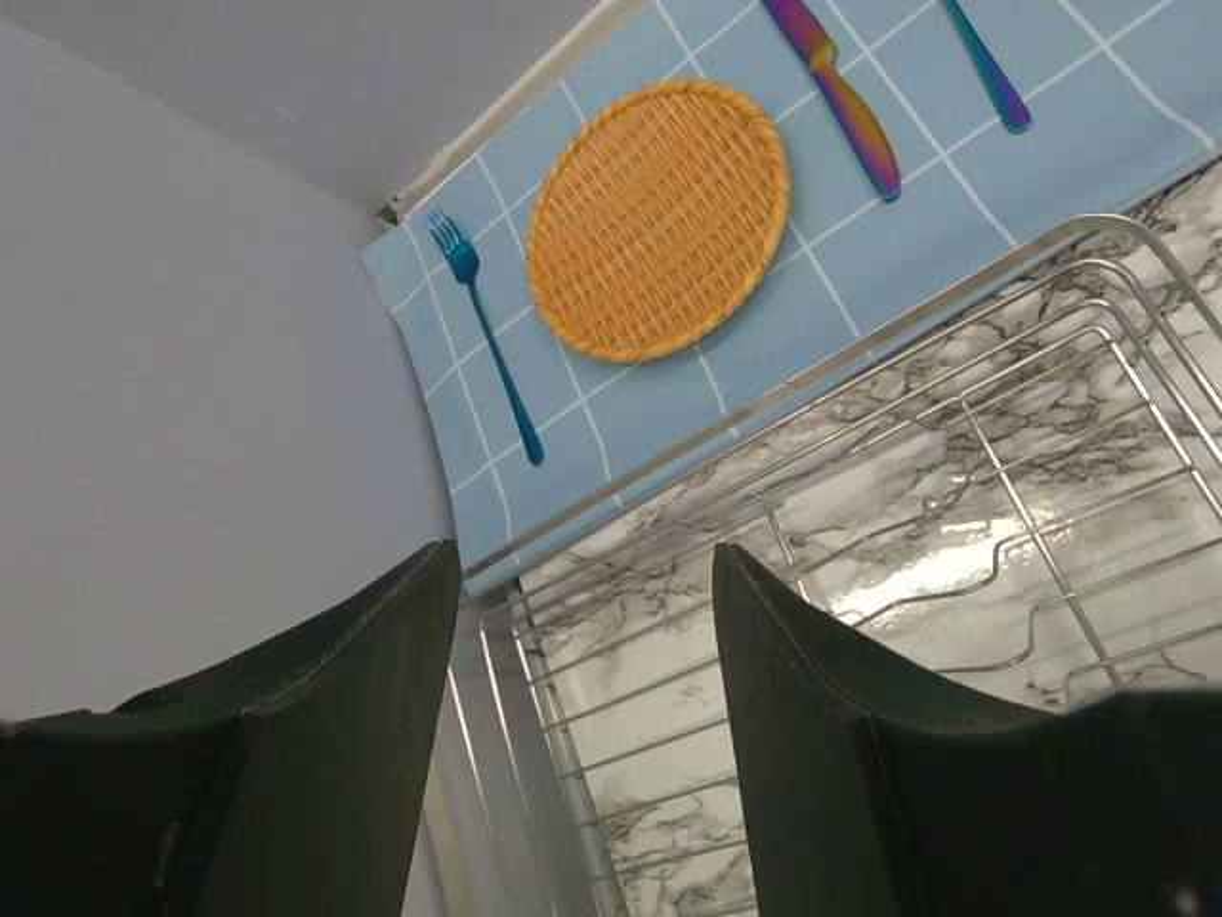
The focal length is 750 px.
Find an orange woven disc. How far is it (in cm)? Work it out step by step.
Pixel: (659, 211)
Opposite edges: (552, 326), (762, 115)
Size in pixels = sqrt((762 - 552)^2 + (326 - 115)^2) = 298 px
Actual size ≈ 17.4 cm
Depth = focal length * actual size / size in pixels = 750 * 17.4 / 298 = 43.8 cm
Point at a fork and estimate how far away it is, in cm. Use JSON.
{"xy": [447, 234], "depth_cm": 56.2}
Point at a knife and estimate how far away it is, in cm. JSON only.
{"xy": [850, 109], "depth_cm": 41.6}
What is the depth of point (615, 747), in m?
0.44
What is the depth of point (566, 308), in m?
0.48
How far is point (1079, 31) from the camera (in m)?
0.36
